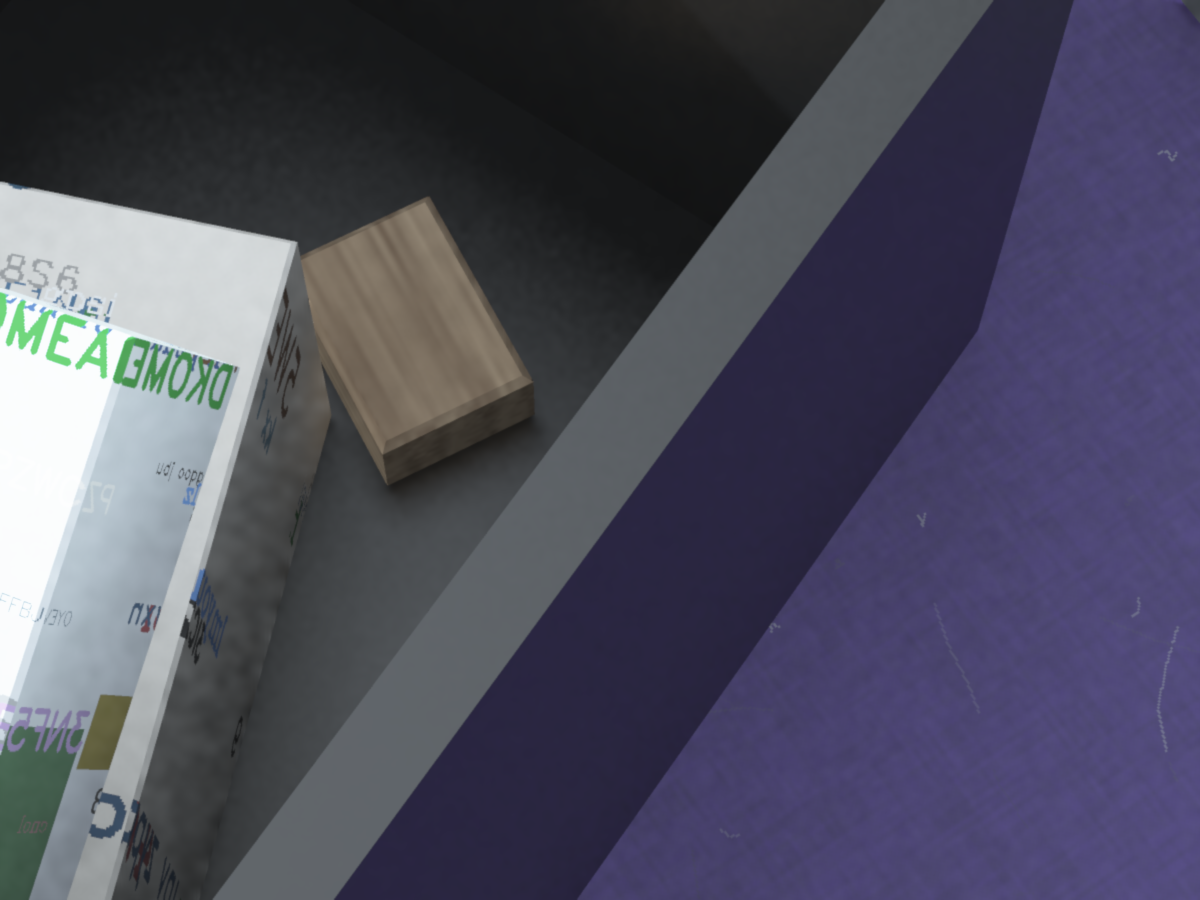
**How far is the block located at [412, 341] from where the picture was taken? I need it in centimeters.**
55.4 cm

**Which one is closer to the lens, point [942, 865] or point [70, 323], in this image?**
Point [70, 323]

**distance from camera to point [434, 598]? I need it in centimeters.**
55.5 cm

